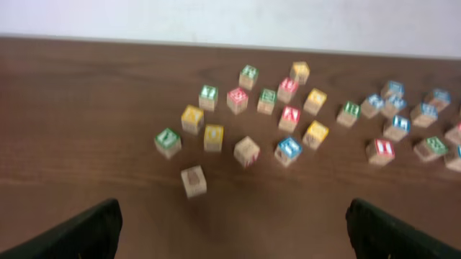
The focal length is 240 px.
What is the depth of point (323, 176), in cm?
39.2
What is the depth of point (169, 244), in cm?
31.6
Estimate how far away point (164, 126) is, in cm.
42.1
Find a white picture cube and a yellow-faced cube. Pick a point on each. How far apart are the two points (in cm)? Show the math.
White picture cube: at (194, 182), depth: about 33.6 cm
Yellow-faced cube: at (192, 115), depth: about 40.2 cm
Offset across the image: about 10.1 cm
Depth offset = 40.2 - 33.6 = 6.6 cm
Distance = sqrt(offset across the image^2 + depth offset^2) = sqrt(10.1^2 + 6.6^2) = 12.1 cm
